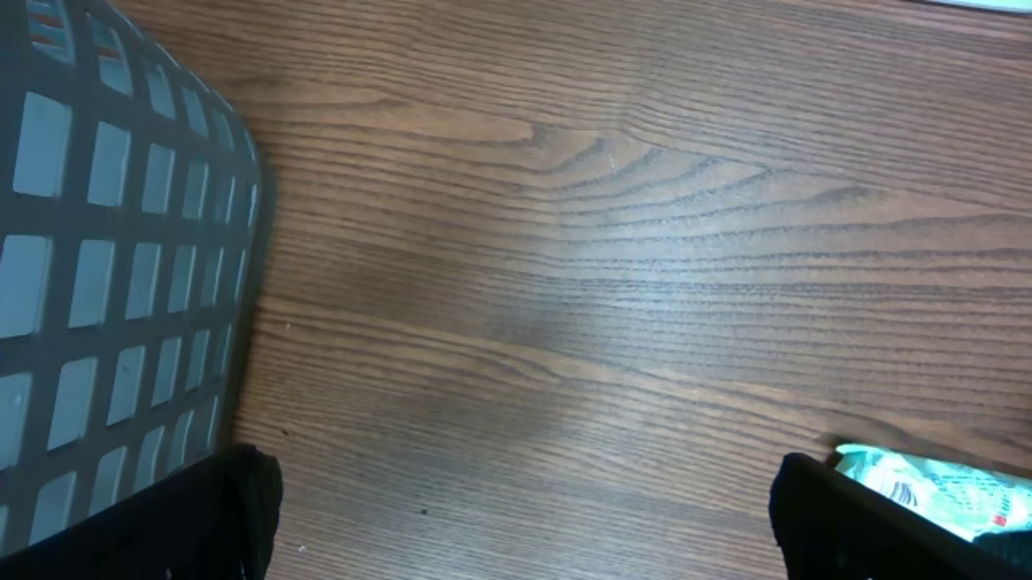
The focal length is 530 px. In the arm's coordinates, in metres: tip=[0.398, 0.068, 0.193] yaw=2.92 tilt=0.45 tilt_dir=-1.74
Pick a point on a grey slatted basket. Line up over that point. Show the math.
Grey slatted basket: at (137, 192)
Where the gripper would land: (524, 350)
Error right in the image ≈ -0.123 m
Error up in the image ≈ 0.064 m
Image right, in the arm's axes = (cos(yaw), sin(yaw)) = (cos(2.92), sin(2.92)) = (-0.976, 0.220)
Image up, in the arm's axes = (-sin(yaw), cos(yaw)) = (-0.220, -0.976)
Move = error right × image right + error up × image up = -0.123 × (-0.976, 0.220) + 0.064 × (-0.220, -0.976) = (0.106, -0.090) m
New position = tip + move = (0.398, 0.068) + (0.106, -0.090) = (0.504, -0.022) m
Distance to move = √(0.106² + (-0.090)²) = 0.139 m
Lined up before the move (within 0.02 m)? 0.139 ≥ 0.02, so no
